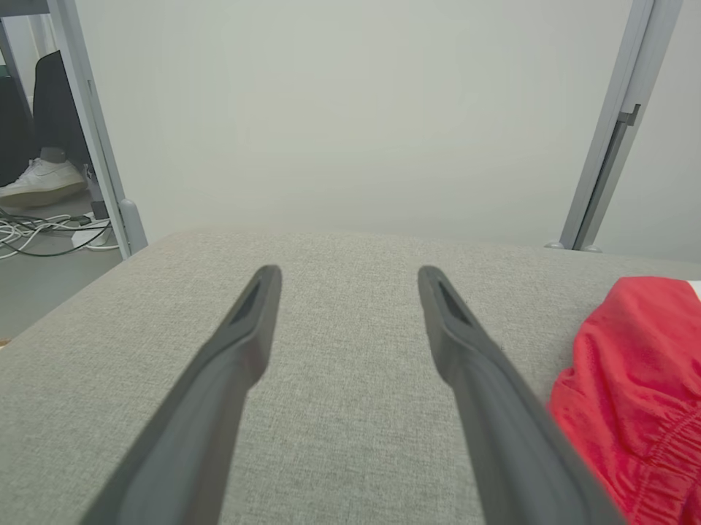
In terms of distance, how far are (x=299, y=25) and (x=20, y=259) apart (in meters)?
1.114

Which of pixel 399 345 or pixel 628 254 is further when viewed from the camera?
pixel 628 254

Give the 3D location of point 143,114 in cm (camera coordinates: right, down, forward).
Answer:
(-43.0, -30.9, 73.6)

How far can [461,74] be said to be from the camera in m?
0.577

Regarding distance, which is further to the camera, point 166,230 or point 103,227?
point 103,227

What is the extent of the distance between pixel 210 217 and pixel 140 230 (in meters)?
0.215

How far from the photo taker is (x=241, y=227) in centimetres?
47.5

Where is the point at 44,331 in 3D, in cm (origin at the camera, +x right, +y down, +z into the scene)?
(-25.9, 5.9, 30.3)

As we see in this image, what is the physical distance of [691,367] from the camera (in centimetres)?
18.7

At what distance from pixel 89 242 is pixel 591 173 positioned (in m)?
1.380

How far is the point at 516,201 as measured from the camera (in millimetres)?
663

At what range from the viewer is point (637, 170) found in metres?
0.593

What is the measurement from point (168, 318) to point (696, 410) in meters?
0.346

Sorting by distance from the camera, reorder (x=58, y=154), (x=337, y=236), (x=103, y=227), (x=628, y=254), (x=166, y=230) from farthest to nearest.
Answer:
1. (x=58, y=154)
2. (x=103, y=227)
3. (x=166, y=230)
4. (x=628, y=254)
5. (x=337, y=236)

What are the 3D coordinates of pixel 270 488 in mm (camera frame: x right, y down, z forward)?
(-40, 114, 182)

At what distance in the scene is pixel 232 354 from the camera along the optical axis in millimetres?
76

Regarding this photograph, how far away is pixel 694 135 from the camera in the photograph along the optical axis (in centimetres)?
54.6

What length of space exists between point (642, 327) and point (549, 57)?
51.0cm

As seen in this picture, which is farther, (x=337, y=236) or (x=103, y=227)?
(x=103, y=227)

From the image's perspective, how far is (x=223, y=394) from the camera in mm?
70

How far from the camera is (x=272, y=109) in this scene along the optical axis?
0.675 meters

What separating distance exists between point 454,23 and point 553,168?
298mm

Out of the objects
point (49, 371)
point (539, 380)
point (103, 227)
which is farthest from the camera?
point (103, 227)
